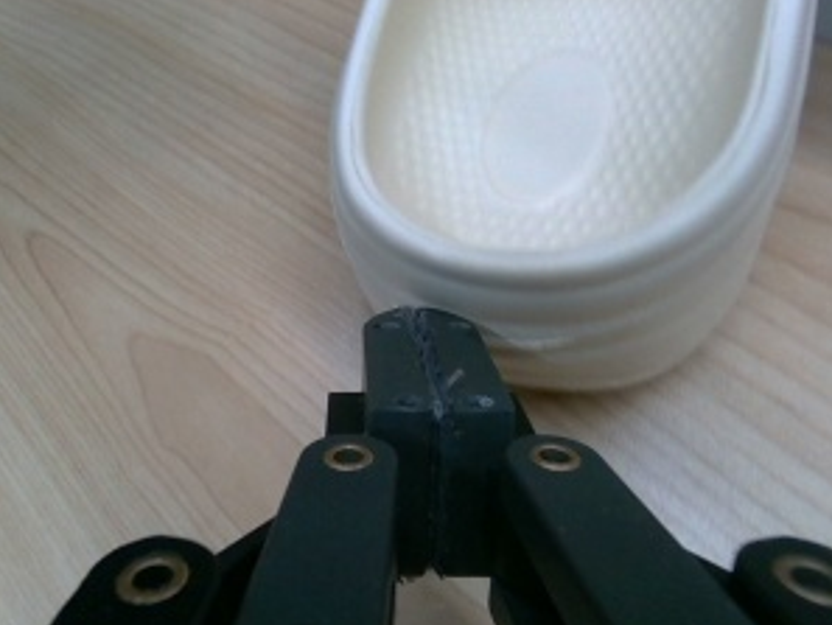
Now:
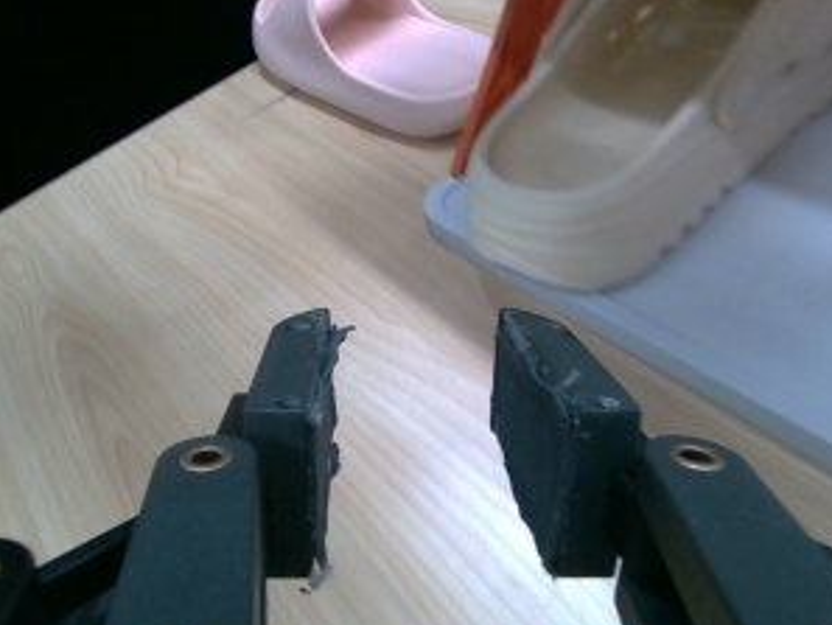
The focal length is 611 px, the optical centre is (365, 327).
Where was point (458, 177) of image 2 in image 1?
out of view
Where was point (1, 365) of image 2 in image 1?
out of view
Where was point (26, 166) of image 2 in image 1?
out of view
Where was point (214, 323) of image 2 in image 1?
[147, 71]
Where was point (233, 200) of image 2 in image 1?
out of view
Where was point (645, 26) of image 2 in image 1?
out of view
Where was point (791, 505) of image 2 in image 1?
out of view
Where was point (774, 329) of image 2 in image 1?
out of view
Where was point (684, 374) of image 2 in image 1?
out of view
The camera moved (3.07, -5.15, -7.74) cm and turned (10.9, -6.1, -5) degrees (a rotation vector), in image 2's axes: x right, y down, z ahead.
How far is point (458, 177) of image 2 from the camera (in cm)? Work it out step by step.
In image 1: out of view, so can't triangulate
Estimated depth: about 32.4 cm
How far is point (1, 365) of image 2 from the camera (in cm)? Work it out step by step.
In image 1: out of view, so can't triangulate
Estimated depth: about 33.1 cm
